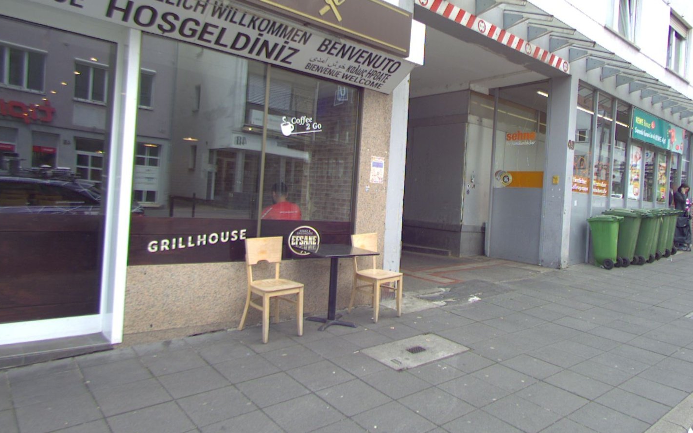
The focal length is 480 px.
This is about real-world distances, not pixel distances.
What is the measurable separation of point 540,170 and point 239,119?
5.53m

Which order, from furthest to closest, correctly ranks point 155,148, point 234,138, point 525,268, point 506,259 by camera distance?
point 155,148 → point 506,259 → point 525,268 → point 234,138

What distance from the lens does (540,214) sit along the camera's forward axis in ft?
29.2

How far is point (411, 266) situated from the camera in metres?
8.18

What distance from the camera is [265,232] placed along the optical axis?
4.79 m

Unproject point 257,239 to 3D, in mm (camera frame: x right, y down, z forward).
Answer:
(-831, 203, 4590)

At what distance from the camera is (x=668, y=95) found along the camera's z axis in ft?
34.8

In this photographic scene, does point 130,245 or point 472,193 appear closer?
point 130,245

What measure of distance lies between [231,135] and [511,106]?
624 centimetres

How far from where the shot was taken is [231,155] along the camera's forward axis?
7760 millimetres

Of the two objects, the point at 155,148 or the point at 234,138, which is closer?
the point at 234,138

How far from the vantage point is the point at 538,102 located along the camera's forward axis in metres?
10.9

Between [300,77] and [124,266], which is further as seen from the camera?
[300,77]

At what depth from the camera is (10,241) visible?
3.76 meters

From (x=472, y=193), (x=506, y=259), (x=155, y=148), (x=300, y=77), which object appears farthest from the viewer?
(x=155, y=148)

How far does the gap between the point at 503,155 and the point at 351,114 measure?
5.66m

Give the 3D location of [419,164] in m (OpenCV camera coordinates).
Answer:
(1.60, -1.10, 10.38)

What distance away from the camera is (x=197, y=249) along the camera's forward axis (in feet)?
14.2

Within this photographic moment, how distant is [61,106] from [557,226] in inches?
382

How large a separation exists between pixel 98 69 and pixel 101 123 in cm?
642

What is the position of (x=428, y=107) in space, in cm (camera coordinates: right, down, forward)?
(178, -228, 1026)

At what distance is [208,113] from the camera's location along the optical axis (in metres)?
8.54

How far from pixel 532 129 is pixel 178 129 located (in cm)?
763
